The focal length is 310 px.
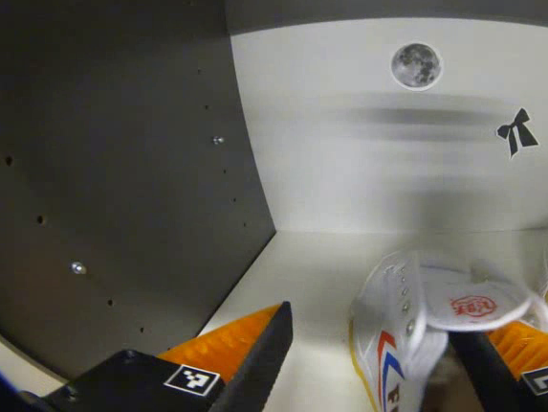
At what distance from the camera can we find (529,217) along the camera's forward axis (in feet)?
0.793

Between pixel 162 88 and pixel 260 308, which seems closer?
pixel 162 88

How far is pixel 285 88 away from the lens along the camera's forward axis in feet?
0.847

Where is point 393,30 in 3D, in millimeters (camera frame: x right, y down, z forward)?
(84, -160, 193)

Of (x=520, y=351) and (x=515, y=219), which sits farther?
(x=515, y=219)

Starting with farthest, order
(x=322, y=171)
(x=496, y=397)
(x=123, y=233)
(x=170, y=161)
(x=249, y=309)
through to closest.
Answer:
1. (x=322, y=171)
2. (x=249, y=309)
3. (x=170, y=161)
4. (x=123, y=233)
5. (x=496, y=397)

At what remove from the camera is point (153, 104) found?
16.8 centimetres

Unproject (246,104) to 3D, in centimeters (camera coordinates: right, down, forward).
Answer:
(-3.1, -10.4, 27.2)

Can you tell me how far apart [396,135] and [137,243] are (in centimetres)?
22.7

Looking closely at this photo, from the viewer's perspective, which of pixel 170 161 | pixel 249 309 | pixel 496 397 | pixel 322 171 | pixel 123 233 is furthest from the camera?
pixel 322 171

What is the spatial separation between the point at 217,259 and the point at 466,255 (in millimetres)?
220

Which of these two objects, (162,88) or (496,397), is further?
(162,88)

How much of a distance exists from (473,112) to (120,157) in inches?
10.46

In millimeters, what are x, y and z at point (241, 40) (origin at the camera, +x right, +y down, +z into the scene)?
(-41, -161, 237)

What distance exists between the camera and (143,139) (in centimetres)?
16.5

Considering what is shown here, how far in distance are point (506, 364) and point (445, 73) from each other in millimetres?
239

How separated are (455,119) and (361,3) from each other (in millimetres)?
141

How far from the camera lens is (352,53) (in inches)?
8.58

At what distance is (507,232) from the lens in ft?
0.807

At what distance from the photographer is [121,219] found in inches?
5.91

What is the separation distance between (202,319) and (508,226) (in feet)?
1.034

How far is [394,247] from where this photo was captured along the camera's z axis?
0.281 m

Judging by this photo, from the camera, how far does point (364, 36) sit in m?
0.205
